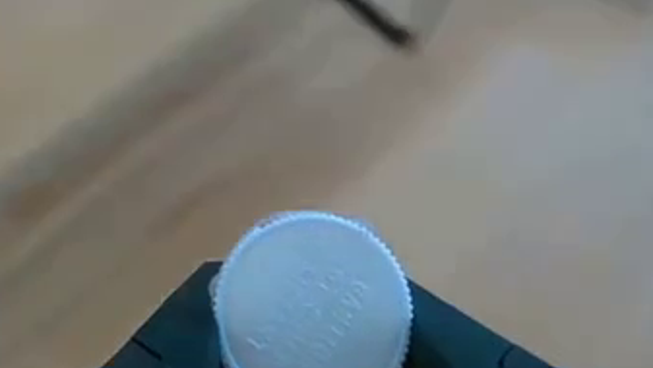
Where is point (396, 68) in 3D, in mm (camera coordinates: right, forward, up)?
(40, 381, 68)

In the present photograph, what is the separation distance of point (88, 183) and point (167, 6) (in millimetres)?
157

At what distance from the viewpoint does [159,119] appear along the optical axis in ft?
1.12

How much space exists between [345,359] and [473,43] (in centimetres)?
34.3

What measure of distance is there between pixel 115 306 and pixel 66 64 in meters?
0.15

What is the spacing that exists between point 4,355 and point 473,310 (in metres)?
0.23

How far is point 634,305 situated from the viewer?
0.34 metres

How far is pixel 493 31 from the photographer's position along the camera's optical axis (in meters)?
0.41

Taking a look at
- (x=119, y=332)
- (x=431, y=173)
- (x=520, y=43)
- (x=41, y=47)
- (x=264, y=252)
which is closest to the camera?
(x=264, y=252)

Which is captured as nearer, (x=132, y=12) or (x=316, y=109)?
(x=132, y=12)

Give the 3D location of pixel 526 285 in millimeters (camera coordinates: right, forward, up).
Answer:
(100, 336, -52)

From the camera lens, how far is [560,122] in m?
0.38

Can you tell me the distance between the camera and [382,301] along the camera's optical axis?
8.9 centimetres

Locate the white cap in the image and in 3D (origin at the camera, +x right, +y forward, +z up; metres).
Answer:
(312, 318), at (-0.002, 0.087, -0.019)

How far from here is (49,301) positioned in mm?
290

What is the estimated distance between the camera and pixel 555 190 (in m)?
0.36

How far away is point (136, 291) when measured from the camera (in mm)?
299

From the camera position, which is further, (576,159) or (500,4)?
(500,4)
